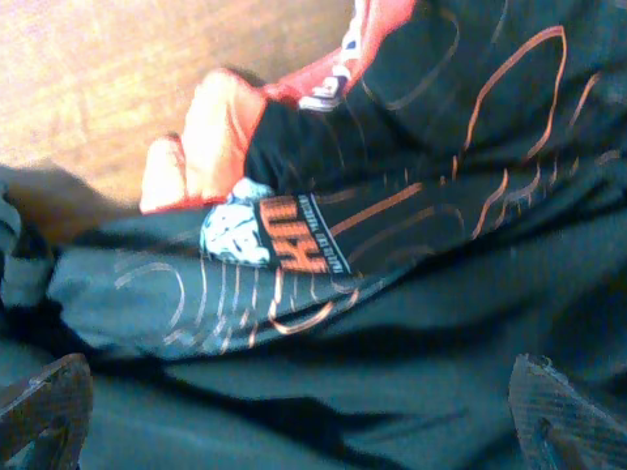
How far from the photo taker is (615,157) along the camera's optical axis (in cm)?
21.3

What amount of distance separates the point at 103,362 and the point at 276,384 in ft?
0.337

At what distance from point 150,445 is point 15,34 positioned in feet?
0.960

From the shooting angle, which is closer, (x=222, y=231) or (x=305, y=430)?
(x=222, y=231)

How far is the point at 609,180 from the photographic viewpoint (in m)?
0.214

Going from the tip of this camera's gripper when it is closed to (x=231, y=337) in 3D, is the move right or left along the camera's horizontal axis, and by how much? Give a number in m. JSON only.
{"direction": "left", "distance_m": 0.036}

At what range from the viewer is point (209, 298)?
200 millimetres

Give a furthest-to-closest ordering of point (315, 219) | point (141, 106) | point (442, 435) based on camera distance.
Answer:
point (141, 106)
point (442, 435)
point (315, 219)

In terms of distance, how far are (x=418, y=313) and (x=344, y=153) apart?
3.49 inches

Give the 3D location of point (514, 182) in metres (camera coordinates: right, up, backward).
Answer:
(0.089, 0.024, -0.192)

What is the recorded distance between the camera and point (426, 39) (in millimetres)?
199

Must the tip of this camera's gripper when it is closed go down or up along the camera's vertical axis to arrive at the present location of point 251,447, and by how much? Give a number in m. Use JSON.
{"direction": "down", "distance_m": 0.075}

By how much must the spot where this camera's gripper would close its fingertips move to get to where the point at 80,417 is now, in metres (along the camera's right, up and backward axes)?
(-0.047, -0.005, 0.005)

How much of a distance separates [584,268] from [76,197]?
0.293 m

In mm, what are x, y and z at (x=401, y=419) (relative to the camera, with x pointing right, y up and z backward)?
(44, -93, -213)

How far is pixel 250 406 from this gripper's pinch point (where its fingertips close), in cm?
14.5

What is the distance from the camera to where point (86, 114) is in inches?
10.76

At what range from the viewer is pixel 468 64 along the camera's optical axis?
0.654ft

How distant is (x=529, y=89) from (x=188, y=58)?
0.654ft

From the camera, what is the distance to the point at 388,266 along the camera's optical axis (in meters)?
0.186

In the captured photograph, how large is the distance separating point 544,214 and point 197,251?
6.78 inches

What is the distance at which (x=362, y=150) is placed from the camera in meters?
0.205

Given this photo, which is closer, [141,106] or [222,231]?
[222,231]

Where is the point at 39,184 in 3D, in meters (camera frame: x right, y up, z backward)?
(-0.181, 0.033, -0.271)

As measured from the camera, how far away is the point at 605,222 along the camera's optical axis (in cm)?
21.0

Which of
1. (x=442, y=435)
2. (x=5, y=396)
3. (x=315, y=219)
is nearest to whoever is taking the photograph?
(x=5, y=396)

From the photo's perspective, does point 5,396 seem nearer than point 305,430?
Yes
